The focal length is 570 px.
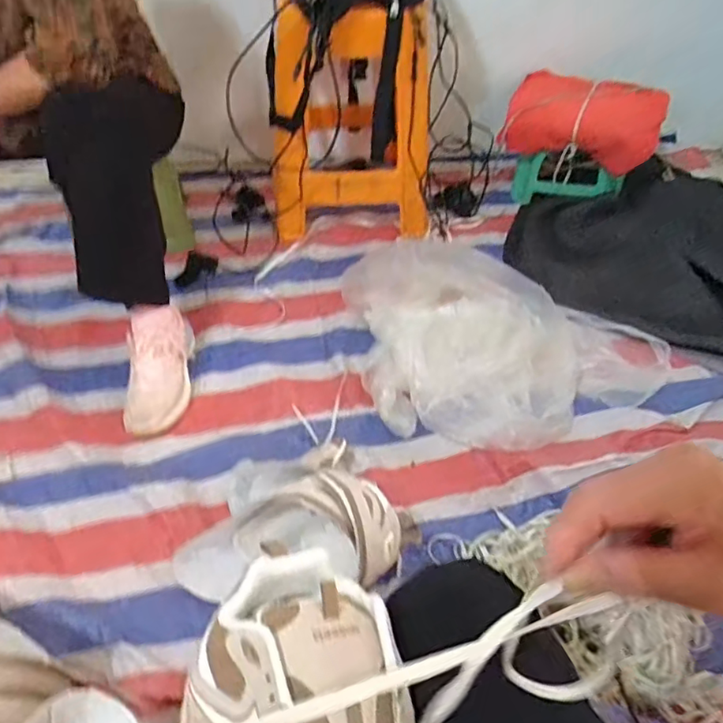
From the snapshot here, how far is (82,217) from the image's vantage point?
0.884 m

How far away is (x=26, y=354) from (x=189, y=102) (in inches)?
28.03

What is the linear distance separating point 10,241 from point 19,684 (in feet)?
3.304

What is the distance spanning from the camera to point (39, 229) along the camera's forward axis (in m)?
1.306

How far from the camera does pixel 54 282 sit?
4.034 feet

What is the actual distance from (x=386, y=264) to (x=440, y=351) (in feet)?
0.740

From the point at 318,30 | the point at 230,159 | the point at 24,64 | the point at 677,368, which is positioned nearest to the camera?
the point at 24,64

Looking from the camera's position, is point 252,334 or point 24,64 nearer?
point 24,64

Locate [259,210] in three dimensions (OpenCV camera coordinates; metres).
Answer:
(-0.241, -0.357, 1.353)

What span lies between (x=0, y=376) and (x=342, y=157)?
0.972 meters

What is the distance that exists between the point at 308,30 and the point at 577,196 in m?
0.724

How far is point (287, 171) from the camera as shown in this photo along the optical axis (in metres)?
1.218

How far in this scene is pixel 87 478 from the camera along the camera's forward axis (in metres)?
0.910

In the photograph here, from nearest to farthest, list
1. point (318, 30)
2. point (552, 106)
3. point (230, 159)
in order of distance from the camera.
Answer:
point (318, 30)
point (552, 106)
point (230, 159)

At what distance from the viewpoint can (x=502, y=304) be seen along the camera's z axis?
1.066m

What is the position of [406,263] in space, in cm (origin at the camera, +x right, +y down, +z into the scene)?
(8.8, -19.3, 112.5)

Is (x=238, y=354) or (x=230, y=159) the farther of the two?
(x=230, y=159)

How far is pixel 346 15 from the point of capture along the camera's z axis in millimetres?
1074

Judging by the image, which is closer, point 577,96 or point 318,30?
point 318,30

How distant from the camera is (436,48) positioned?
3.588 feet

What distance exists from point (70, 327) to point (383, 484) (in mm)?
690

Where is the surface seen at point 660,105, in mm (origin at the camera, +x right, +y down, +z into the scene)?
(641, -549, 1228)

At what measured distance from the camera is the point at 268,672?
35.7 centimetres
